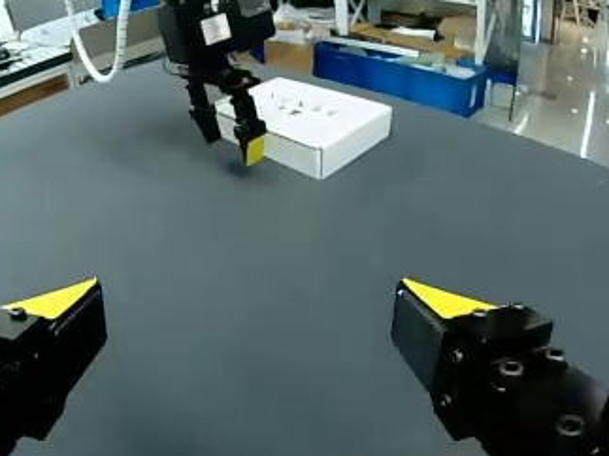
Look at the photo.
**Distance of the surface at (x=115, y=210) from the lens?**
Roughly 0.384 metres from the viewpoint.

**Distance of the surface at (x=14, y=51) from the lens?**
Roughly 1.357 metres from the viewpoint.

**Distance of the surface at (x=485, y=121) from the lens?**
Roughly 2.167 metres from the viewpoint.

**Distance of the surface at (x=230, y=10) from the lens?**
Roughly 0.326 metres from the viewpoint.

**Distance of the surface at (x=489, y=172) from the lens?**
Roughly 0.416 metres from the viewpoint.

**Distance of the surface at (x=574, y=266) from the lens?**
Roughly 0.292 metres from the viewpoint.

